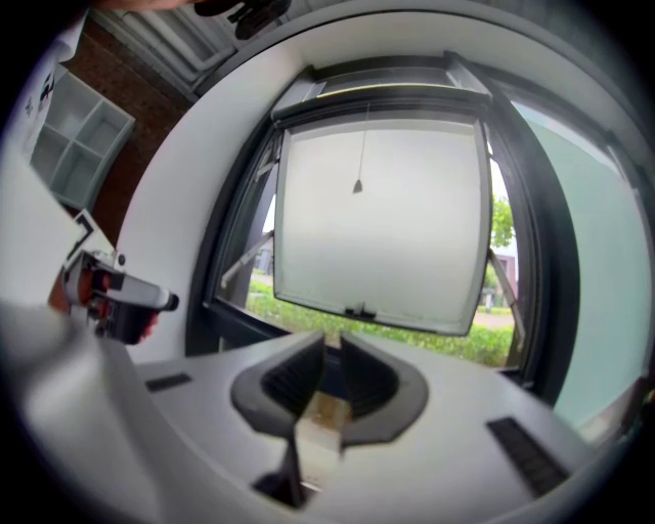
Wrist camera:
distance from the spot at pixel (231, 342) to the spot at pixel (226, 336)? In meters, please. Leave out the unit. 0.026
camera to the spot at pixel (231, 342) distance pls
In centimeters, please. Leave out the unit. 34.9
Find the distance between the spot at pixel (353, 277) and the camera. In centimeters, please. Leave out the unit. 57.9
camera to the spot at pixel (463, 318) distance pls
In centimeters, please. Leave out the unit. 42.4
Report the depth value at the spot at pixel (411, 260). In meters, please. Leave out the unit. 0.496
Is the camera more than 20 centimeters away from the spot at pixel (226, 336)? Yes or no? yes
